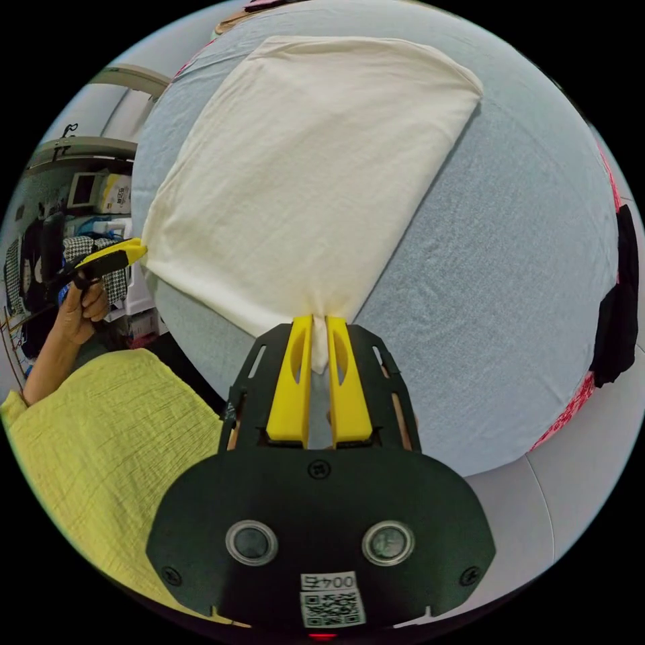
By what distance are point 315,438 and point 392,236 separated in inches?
15.60

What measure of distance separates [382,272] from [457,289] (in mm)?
113

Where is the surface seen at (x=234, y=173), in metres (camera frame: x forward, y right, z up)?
(0.186, -0.124, 0.212)

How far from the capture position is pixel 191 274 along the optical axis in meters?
0.252

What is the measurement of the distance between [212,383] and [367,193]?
446mm

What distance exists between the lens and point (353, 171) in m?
0.177

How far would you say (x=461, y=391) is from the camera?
0.900ft

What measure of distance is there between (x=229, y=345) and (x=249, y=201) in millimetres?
239

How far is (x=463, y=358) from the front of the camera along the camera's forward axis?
0.254 metres

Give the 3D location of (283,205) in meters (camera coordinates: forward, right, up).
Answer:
(0.204, -0.053, 0.154)

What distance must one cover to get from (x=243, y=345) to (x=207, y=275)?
0.132 meters

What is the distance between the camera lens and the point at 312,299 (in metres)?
0.246

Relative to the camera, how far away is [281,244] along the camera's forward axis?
0.224 m

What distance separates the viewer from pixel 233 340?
30.7 centimetres

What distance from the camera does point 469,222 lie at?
0.610 feet

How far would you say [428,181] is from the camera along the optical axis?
167 mm

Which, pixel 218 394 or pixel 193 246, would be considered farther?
pixel 218 394

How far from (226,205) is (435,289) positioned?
0.312m

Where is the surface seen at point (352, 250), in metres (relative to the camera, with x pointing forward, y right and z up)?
(0.213, 0.032, 0.093)

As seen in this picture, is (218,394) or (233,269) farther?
(218,394)

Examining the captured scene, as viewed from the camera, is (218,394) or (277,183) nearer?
(277,183)
